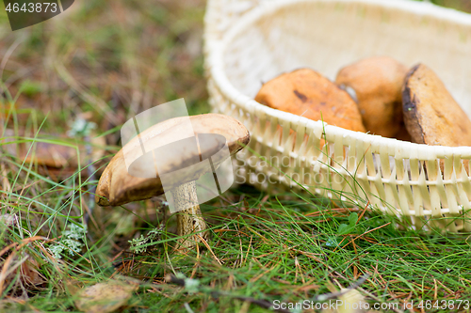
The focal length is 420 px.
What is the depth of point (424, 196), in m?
0.33
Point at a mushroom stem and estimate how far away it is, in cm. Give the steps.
Pixel: (188, 214)
Opposite edges: (184, 183), (193, 245)
Span in pixels = sqrt((193 - 184)^2 + (245 - 183)^2) = 63 px
Real span: about 4.9 cm
Depth = focal length * real span / span in pixels = 420 * 4.9 / 63 = 32.7 cm
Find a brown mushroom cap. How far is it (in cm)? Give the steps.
Pixel: (163, 133)
Opposite edges: (95, 196), (238, 121)
Span in pixels = sqrt((238 - 95)^2 + (196 - 121)^2) = 161 px
Real span: about 10.8 cm
Depth = focal length * real span / span in pixels = 420 * 10.8 / 161 = 28.2 cm
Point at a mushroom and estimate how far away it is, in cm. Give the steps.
Pixel: (172, 166)
Opposite edges: (99, 204), (246, 129)
Span in pixels = sqrt((246 - 99)^2 + (204 - 129)^2) = 165 px
Real span: about 10.8 cm
Depth = focal length * real span / span in pixels = 420 * 10.8 / 165 = 27.5 cm
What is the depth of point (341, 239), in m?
0.33
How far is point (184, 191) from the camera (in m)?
0.31
